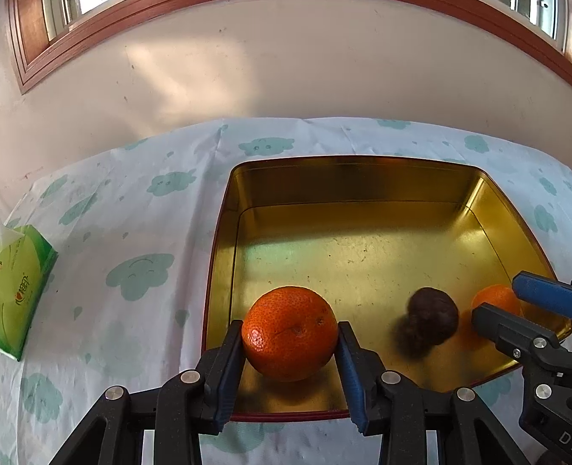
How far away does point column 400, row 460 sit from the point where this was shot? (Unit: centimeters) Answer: 3.8 centimeters
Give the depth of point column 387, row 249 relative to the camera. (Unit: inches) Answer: 7.7 inches
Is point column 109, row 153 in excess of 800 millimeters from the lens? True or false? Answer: false
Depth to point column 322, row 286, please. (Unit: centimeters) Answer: 17.7 centimeters
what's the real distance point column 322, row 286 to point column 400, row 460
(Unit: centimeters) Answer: 13.9 centimeters
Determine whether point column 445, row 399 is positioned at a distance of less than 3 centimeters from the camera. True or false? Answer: false
